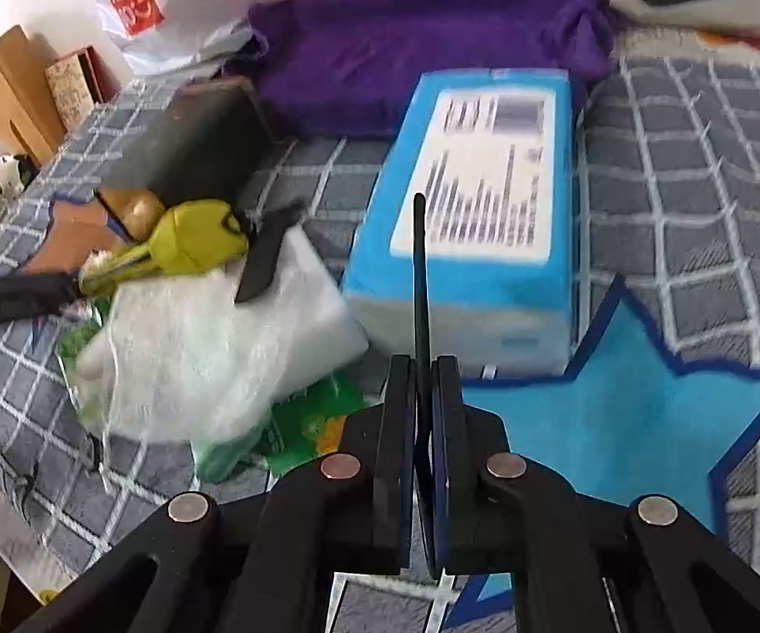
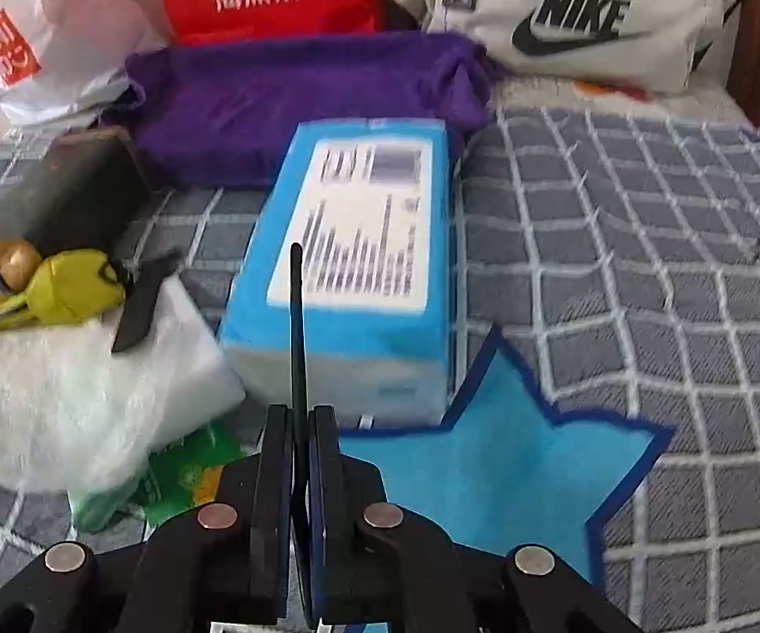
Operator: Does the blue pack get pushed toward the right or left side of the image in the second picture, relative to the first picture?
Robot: Left.
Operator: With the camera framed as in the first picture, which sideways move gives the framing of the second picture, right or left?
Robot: Right.
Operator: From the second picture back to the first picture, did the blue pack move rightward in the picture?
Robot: Yes.
